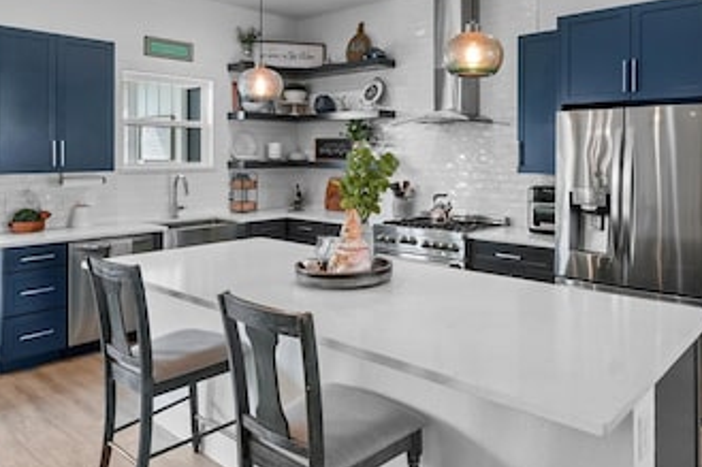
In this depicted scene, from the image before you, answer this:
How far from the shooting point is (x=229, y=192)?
6.09 metres

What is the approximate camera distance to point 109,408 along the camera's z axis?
9.32ft

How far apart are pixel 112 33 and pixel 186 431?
3.37 meters

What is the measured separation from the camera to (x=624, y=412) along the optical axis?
135 centimetres

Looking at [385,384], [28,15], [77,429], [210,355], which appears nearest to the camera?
[385,384]

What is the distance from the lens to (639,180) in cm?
321

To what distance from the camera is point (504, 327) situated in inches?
77.0

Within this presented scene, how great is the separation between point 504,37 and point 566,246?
6.42 feet

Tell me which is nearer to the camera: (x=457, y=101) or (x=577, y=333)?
(x=577, y=333)

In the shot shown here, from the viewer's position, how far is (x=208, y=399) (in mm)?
3265

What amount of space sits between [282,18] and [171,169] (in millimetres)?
1971

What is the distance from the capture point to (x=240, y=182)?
241 inches

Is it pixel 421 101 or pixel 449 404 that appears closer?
pixel 449 404

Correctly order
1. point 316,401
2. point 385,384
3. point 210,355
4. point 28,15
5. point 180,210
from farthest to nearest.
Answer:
point 180,210
point 28,15
point 210,355
point 385,384
point 316,401

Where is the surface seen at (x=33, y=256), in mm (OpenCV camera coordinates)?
(-2091, 122, 4524)

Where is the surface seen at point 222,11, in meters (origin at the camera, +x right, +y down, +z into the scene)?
(-1.17, -2.09, 5.79)

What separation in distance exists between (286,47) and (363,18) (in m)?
0.79

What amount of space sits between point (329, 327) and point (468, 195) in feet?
10.9

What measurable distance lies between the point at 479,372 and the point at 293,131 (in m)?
5.25

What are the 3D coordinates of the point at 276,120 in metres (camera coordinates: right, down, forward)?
(-0.71, -1.15, 6.24)

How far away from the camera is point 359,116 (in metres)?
5.38

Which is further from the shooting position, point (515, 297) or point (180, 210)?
point (180, 210)

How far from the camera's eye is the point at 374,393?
2201 millimetres
